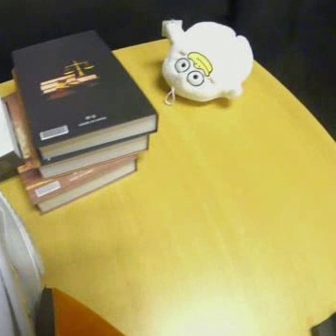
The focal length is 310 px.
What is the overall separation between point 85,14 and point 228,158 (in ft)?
1.76

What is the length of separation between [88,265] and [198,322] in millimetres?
177

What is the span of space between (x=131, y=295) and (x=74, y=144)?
240 mm

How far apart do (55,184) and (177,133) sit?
23.7 cm

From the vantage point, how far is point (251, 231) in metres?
0.44

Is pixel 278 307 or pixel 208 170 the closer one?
pixel 278 307

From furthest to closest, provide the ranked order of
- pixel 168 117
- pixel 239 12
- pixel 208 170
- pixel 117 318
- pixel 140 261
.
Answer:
pixel 239 12 → pixel 168 117 → pixel 208 170 → pixel 140 261 → pixel 117 318

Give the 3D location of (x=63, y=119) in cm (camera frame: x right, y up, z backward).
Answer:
(-13.3, 7.3, -38.5)

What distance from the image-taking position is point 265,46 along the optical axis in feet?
3.23

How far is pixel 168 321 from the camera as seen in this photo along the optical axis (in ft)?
1.18

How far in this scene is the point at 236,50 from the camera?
552mm

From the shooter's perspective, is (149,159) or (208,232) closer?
(208,232)

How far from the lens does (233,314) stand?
0.37 m

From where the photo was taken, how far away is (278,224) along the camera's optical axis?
449 mm

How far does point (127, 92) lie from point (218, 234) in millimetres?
261

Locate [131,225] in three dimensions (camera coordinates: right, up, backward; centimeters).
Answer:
(-4.8, -9.4, -43.8)

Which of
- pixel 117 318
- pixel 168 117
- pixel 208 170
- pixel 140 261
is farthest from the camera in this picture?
pixel 168 117

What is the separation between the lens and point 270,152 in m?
0.53

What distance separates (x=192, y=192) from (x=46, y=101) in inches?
10.44

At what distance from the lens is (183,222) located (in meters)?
0.45

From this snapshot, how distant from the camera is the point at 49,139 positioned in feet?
1.19

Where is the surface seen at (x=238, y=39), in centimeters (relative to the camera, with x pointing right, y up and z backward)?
(16.8, 28.2, -57.2)

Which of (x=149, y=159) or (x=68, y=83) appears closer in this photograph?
(x=68, y=83)
